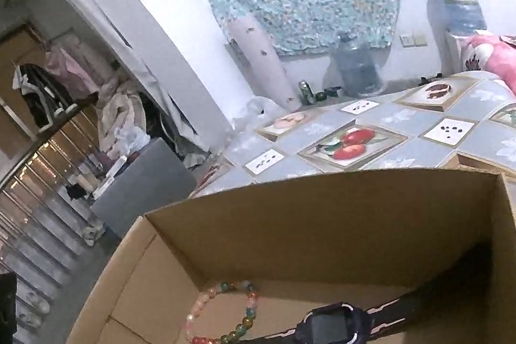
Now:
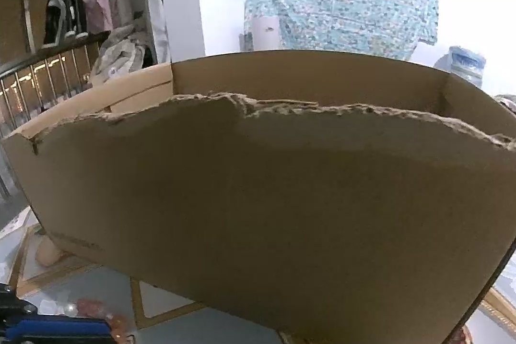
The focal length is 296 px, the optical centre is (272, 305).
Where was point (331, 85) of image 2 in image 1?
[334, 220]
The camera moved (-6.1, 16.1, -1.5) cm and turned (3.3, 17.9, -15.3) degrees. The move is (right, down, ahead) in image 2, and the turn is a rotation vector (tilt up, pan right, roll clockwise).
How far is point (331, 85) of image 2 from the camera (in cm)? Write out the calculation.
Match in image 1: (334, 220)
Lens distortion: too large to triangulate
Estimated depth ~ 21.0 cm
